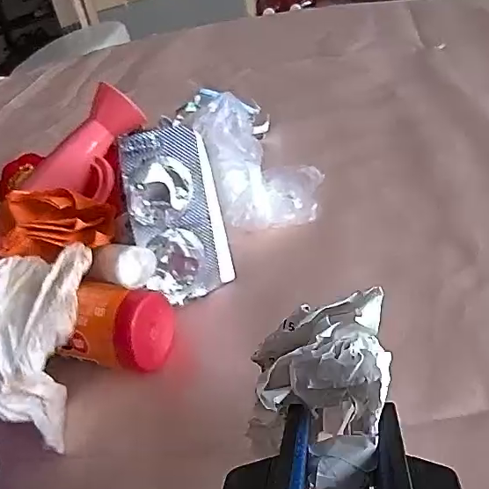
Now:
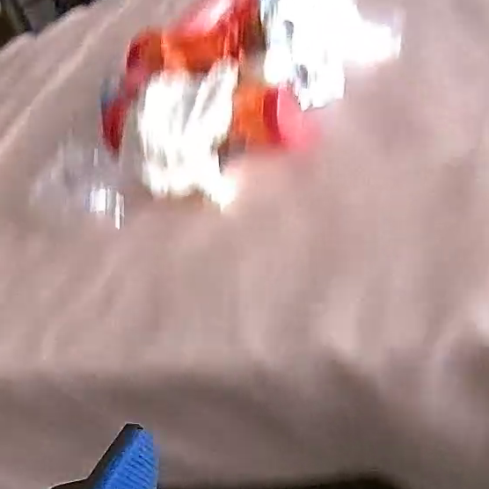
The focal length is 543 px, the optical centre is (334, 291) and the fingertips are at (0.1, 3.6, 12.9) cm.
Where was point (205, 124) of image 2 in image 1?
[42, 333]
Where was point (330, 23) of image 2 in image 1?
[221, 181]
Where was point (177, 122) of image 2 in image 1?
[14, 323]
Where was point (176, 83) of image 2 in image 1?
[19, 266]
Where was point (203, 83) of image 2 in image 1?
[50, 271]
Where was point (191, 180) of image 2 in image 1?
[24, 408]
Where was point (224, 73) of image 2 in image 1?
[74, 261]
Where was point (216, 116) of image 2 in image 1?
[55, 326]
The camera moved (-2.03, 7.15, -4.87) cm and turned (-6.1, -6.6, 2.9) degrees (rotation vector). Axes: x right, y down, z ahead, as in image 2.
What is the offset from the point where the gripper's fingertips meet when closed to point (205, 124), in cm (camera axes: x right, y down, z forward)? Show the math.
In image 1: (42, 333)
Lens distortion: too large to triangulate
Depth ~ 20.3 cm
Right of the camera ~ -5.1 cm
Down from the camera ~ -6.6 cm
From the fingertips = (right, down, depth) - fingertips = (-5.1, -6.6, 20.3) - (0.1, 3.6, 12.9) = (-5.2, -10.2, 7.4) cm
Would the fingertips close on that exact spot? no
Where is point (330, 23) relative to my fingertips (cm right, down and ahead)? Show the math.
In image 1: (221, 181)
Lens distortion: too large to triangulate
Depth ~ 24.2 cm
Right of the camera ~ -0.2 cm
Down from the camera ~ -13.1 cm
From the fingertips = (right, down, depth) - fingertips = (-0.2, -13.1, 24.2) - (0.1, 3.6, 12.9) = (-0.3, -16.7, 11.3) cm
Would the fingertips close on that exact spot? no
